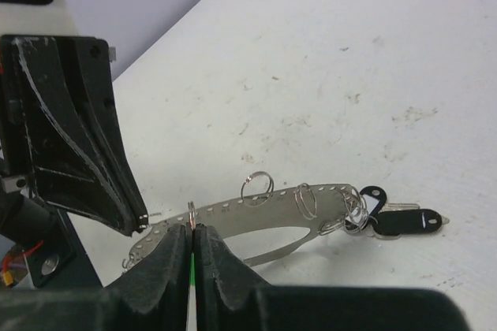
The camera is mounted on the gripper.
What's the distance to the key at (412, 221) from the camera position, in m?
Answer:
Around 0.268 m.
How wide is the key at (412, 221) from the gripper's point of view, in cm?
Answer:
Around 2.0 cm.
